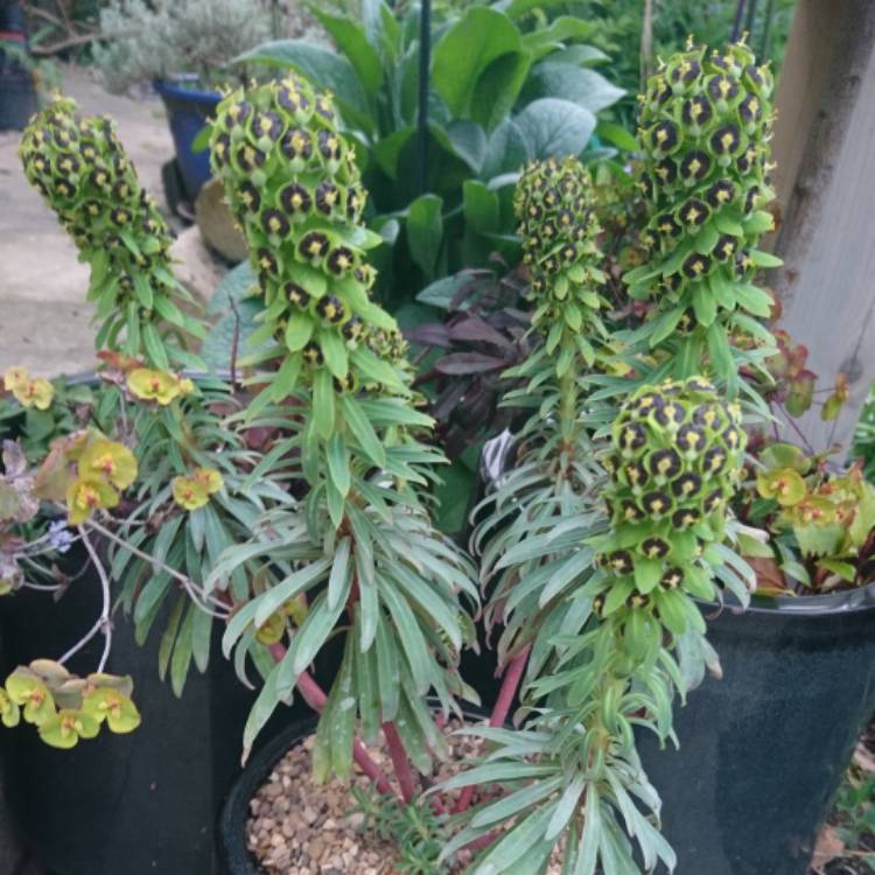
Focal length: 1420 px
Along the camera's viewing axis, the large green leaf at pixel 317,74 is 1.63m out.
In camera coordinates, the broad grey-green leaf at pixel 555,127 has a depth of 1.54m.
From the viewpoint of this photo, the euphorbia plant at pixel 340,449 is 0.90m away.
The depth of the spot at pixel 394,33 is 1.62m.
The distance of the euphorbia plant at pixel 340,449 from the broad grey-green leaf at pixel 555,127 is about 0.75m.
The Euclidean distance from the spot at pixel 394,33 to the large green leaf at pixel 317,74 measures 0.10m.
The spot at pixel 821,93 appears at a camera distance of 1.25m.
